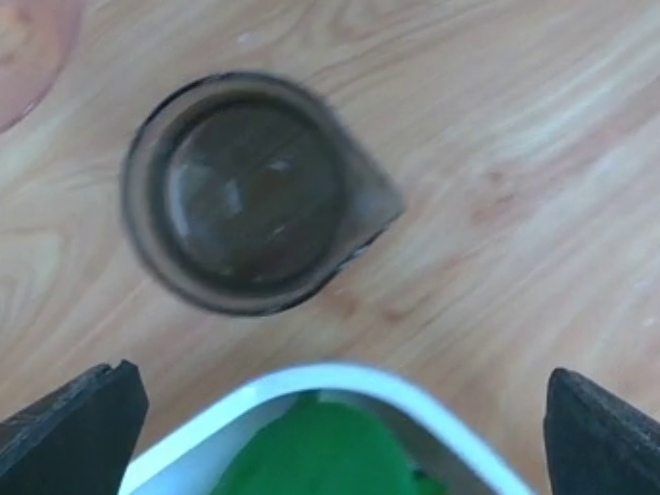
proximity winner pixel (384, 438) vs pixel (634, 22) ... Pixel (384, 438)
sensor-to-pixel (574, 426) distance ... 129 mm
pixel (311, 62) to pixel (384, 438) straight line ... 169 mm
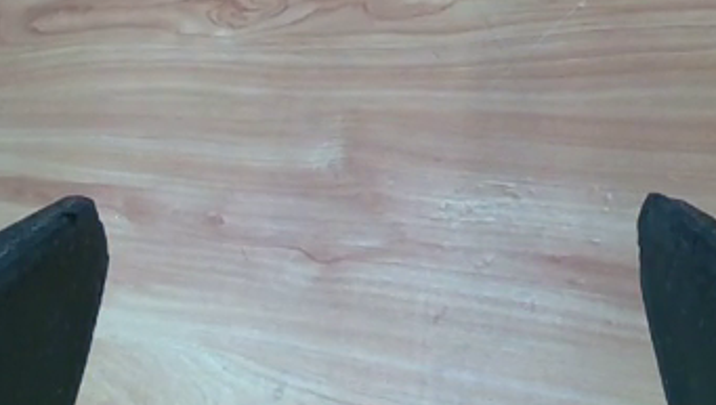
proximity winner pixel (681, 231) vs pixel (538, 91) ... Pixel (681, 231)
sensor-to-pixel (662, 80) distance ... 324 mm
pixel (85, 143) to pixel (662, 80) straight line ... 293 mm
